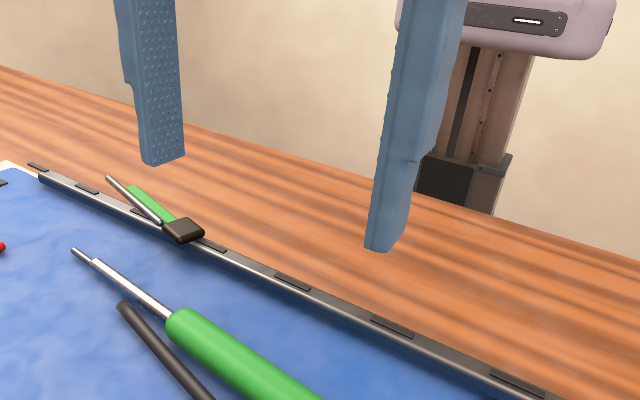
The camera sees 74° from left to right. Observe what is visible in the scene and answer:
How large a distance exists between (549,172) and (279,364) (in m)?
1.590

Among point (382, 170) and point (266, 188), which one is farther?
point (266, 188)

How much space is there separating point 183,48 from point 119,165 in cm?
186.6

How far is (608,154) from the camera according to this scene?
4.859ft

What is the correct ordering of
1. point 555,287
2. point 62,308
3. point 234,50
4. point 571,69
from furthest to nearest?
point 234,50
point 571,69
point 555,287
point 62,308

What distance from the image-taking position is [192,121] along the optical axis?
2440mm

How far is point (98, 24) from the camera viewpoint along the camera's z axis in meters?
2.136

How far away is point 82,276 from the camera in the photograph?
366 millimetres

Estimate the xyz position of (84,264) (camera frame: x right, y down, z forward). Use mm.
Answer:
(-212, 58, 380)

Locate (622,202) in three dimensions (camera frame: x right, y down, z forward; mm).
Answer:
(1083, 9, 1514)

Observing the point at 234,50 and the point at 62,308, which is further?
the point at 234,50

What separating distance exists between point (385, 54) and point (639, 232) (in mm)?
1155

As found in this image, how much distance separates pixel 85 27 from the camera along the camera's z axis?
6.837 feet

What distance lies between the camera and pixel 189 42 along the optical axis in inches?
87.93

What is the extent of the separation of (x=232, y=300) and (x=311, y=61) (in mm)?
1719

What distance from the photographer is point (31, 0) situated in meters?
1.846

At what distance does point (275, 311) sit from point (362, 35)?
162.3 centimetres

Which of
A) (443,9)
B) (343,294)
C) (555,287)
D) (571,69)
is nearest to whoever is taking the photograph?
(443,9)

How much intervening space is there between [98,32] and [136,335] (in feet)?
7.515

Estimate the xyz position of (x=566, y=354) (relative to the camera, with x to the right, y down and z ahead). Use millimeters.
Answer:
(215, 135, 370)

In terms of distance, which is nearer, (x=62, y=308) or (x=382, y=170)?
(x=382, y=170)

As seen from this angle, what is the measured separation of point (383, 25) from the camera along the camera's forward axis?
1701mm

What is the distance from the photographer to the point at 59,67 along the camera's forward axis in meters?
2.034
